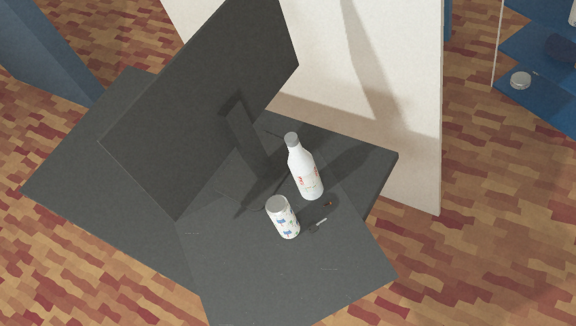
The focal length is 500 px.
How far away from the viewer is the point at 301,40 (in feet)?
5.03

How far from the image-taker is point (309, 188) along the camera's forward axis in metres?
1.21

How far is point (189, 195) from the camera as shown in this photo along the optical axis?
3.737 feet

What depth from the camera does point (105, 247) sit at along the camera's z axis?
2336mm

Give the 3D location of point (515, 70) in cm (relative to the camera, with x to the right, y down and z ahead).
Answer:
(105.1, -42.9, 230.4)

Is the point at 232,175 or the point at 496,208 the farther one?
the point at 496,208

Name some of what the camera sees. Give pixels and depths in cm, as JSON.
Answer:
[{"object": "key", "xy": [314, 226], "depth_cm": 120.8}, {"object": "monitor", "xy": [210, 113], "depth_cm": 109.2}, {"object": "bottle", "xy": [303, 168], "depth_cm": 113.8}, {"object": "can", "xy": [282, 216], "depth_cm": 111.3}]

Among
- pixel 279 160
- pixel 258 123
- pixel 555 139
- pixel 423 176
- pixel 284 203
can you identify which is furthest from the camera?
pixel 555 139

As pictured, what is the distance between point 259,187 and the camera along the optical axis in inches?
51.25

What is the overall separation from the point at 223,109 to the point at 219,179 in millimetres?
292

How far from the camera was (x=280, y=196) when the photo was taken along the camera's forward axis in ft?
3.68

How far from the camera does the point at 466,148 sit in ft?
7.09

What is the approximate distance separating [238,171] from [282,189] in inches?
5.39

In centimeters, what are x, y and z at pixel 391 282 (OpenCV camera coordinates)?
(39.9, 46.2, 192.1)

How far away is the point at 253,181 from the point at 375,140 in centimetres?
63.9

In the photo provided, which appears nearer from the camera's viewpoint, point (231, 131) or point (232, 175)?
point (231, 131)

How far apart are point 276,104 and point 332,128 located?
0.818ft

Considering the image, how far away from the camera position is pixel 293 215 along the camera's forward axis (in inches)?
45.59
